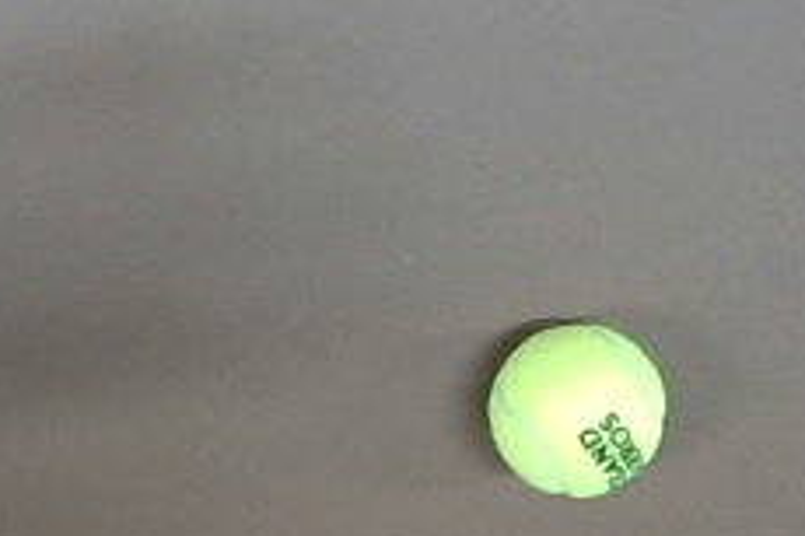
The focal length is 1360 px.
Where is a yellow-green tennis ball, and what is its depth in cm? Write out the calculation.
Pixel: (575, 408)
Opposite edges: (491, 409), (663, 409)
Span in pixels = 663 − 491 = 172 px
Physical span ≈ 6.6 cm
Distance from the camera = focal length × physical span / span in pixels = 1360 × 6.6 / 172 = 52.2 cm
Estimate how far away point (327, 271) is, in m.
0.56
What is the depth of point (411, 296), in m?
0.56
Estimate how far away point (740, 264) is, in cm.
55.6
